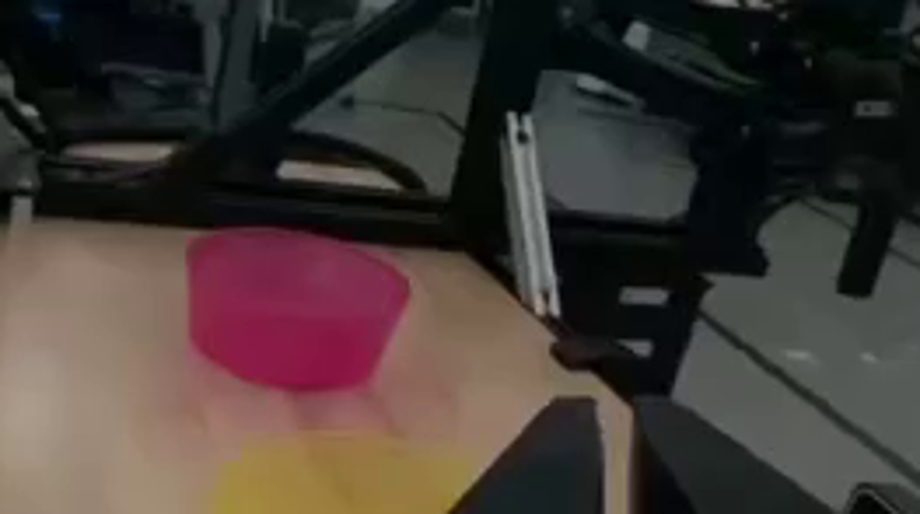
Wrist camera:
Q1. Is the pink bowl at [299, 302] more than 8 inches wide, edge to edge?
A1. No

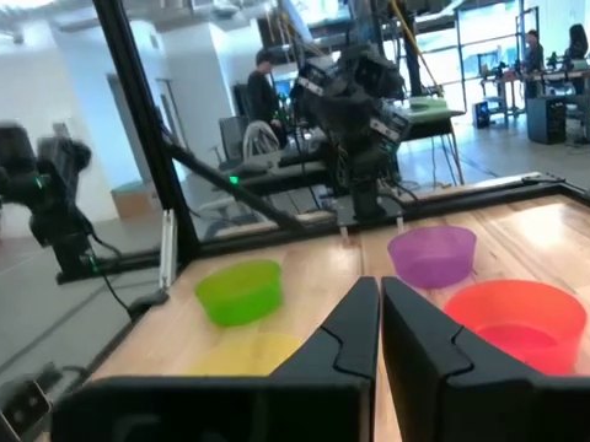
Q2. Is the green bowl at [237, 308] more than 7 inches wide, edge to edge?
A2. No

